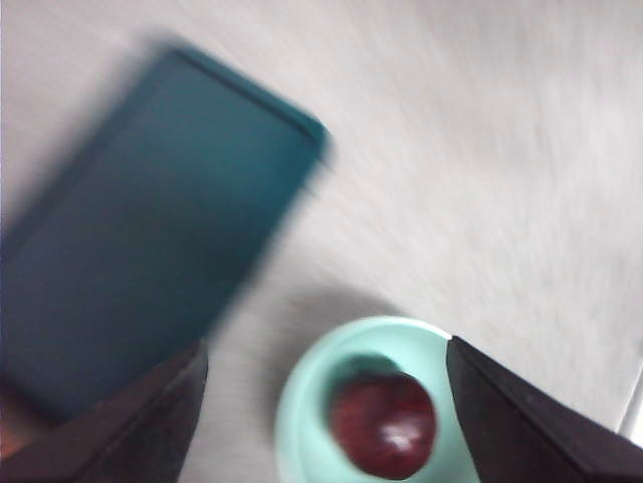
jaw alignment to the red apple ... Right by 28 mm, then down by 101 mm.
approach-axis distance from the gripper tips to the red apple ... 92 mm.
